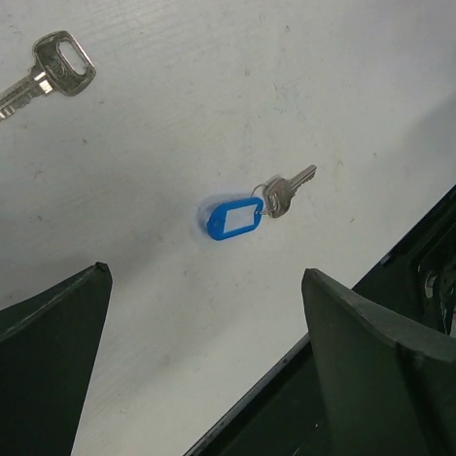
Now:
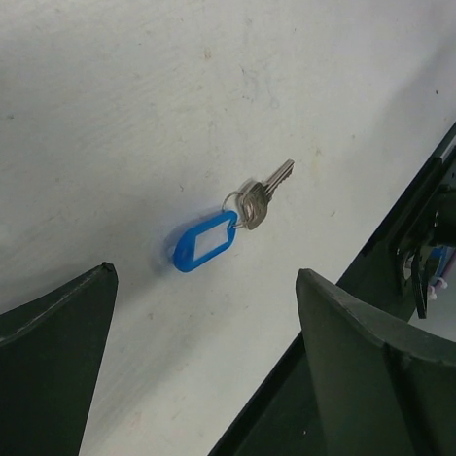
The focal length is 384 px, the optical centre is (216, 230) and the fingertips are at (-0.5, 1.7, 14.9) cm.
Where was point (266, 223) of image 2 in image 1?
[288, 215]
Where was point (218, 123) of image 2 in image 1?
[252, 127]
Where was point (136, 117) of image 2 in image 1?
[188, 113]
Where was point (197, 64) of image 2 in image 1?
[239, 79]
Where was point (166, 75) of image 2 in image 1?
[214, 85]
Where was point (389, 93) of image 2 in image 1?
[412, 120]
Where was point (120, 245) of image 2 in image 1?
[166, 208]
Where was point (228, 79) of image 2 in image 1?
[262, 92]
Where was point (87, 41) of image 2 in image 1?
[159, 55]
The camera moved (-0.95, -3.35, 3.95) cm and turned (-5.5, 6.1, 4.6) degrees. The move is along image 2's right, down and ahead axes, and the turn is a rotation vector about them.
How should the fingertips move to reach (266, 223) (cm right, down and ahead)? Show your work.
In image 1: (288, 215)
Lens distortion: small
With the camera's turn undone = (288, 215) rotated by (5.5, -6.1, -4.6) degrees = (244, 174)
Disparity in y = 174 − 223 = -49 px
Pixels from centre = 174 − 230 = -56 px
Depth = (focal length × move down − pixels from centre × move ahead) ÷ disparity = (384 × (-3.35) − (-56) × 3.95) ÷ (-49) = (-1286.4 − (-221.2)) ÷ (-49) = -1065.2 ÷ (-49) = 21.7 cm
Right of the camera = (x − centre x) × depth ÷ focal length = (266 − 216) × 21.7 ÷ 384 = 2.8 cm
Down from the camera = (y − centre y) × depth ÷ focal length = (223 − 230) × 21.7 ÷ 384 = -0.4 cm
From the fingertips = (right, down, depth) − fingertips = (2.8, -0.4, 21.7) − (-0.5, 1.7, 14.9) = (3.3, -2.1, 6.8) cm
Between the fingers? no
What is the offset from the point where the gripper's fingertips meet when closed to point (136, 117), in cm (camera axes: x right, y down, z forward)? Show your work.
In image 1: (188, 113)
Lens distortion: small
With the camera's turn undone = (188, 113) rotated by (5.5, -6.1, -4.6) degrees = (133, 74)
Disparity in y = 74 − 117 = -43 px
Pixels from centre = 74 − 230 = -156 px
Depth = (focal length × move down − pixels from centre × move ahead) ÷ disparity = (384 × (-3.35) − (-156) × 3.95) ÷ (-43) = (-1286.4 − (-616.2)) ÷ (-43) = -670.2 ÷ (-43) = 15.6 cm
Right of the camera = (x − centre x) × depth ÷ focal length = (136 − 216) × 15.6 ÷ 384 = -3.2 cm
Down from the camera = (y − centre y) × depth ÷ focal length = (117 − 230) × 15.6 ÷ 384 = -4.6 cm
From the fingertips = (right, down, depth) − fingertips = (-3.2, -4.6, 15.6) − (-0.5, 1.7, 14.9) = (-2.7, -6.3, 0.7) cm
Between the fingers? no
